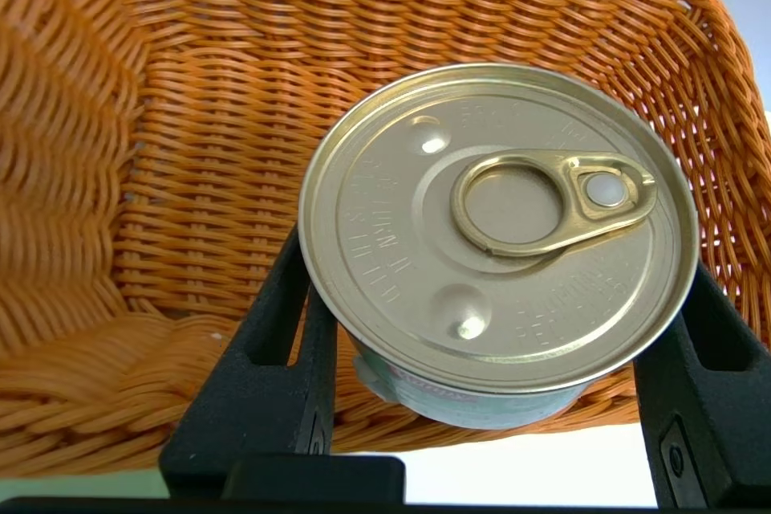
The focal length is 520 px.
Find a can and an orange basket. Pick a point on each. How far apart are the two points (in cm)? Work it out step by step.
Can: pixel (500, 215), depth ≈ 9.3 cm
Orange basket: pixel (143, 65), depth ≈ 21.7 cm
Gap across the image ≈ 14.9 cm
Depth gap = 21.7 - 9.3 = 12.4 cm
Total distance = √(gap across the image² + depth gap²) = √(14.9² + 12.4²) = 19.4 cm
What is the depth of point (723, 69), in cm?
23.2
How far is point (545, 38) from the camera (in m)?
0.250
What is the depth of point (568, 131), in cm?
10.3
